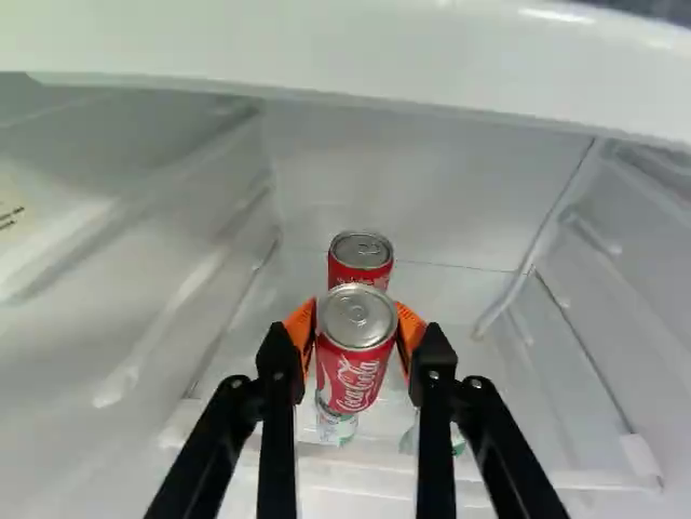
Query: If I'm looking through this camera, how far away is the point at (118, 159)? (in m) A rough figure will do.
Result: 0.13
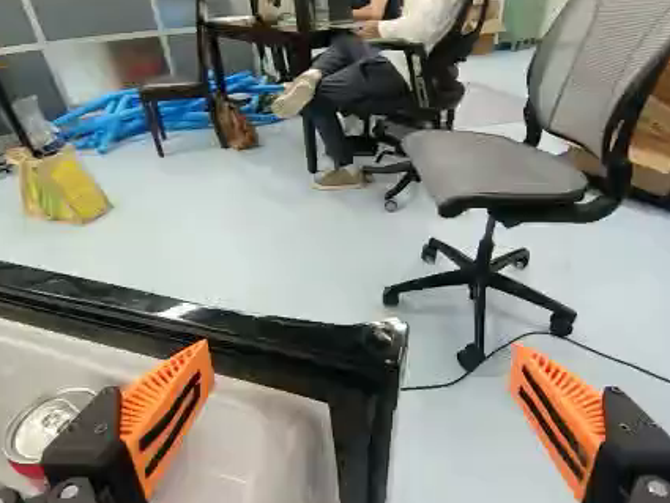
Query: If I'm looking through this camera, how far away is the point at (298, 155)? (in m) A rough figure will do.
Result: 2.73
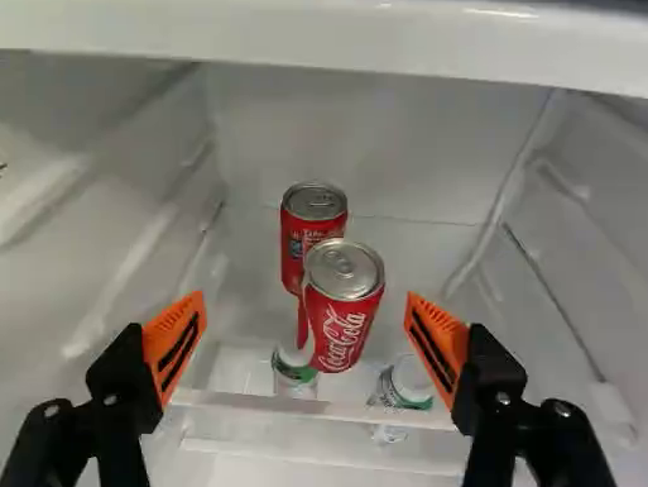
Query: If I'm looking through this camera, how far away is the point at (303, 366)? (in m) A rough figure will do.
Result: 0.30
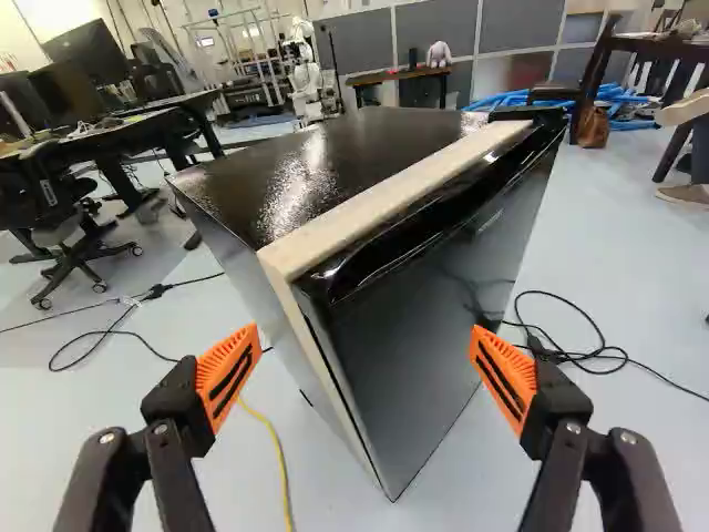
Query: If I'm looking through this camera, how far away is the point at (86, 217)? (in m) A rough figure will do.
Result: 2.08
